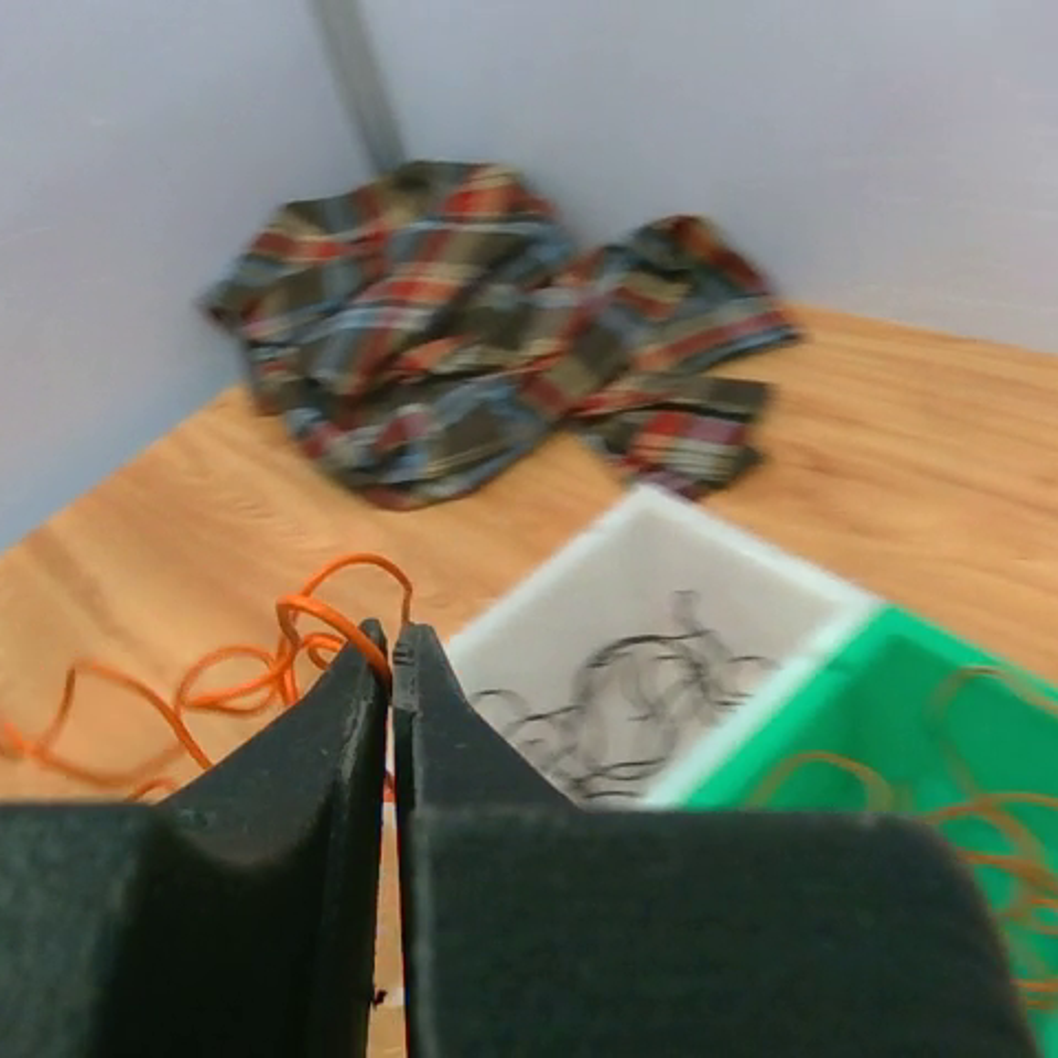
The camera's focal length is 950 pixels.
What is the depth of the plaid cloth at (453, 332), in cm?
70.2
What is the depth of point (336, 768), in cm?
8.8
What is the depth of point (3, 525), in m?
0.738
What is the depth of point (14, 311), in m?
0.693
